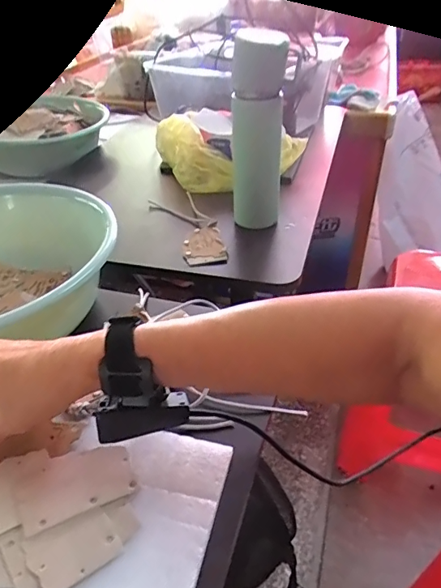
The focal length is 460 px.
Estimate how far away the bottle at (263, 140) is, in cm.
63.8
